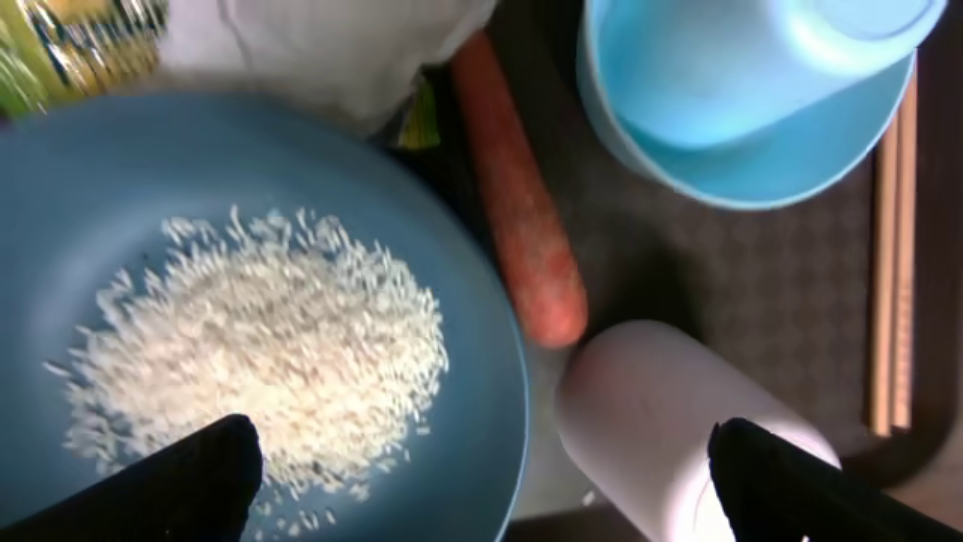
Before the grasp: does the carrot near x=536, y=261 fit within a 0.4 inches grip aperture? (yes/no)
No
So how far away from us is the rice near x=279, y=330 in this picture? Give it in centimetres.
18.5 centimetres or so.
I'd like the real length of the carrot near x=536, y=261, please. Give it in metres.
I make the carrot near x=536, y=261 about 0.116 metres.
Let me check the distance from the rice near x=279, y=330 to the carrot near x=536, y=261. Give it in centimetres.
They're about 10.0 centimetres apart.
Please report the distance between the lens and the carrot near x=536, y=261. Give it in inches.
7.0 inches from the camera.
